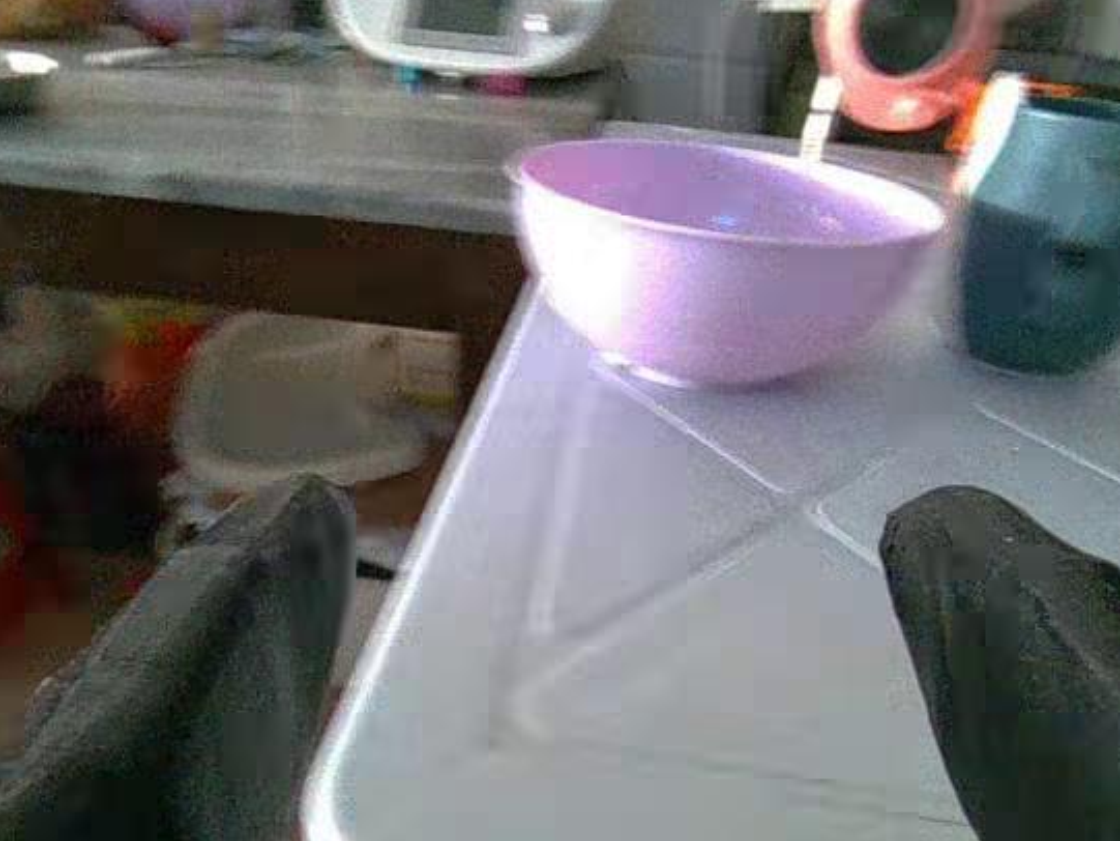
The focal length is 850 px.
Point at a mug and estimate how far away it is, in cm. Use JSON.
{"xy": [1085, 189], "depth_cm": 26.8}
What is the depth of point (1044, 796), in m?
0.070
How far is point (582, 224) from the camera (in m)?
0.240
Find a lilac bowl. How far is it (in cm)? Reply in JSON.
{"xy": [709, 264], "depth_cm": 22.5}
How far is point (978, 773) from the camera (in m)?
0.081
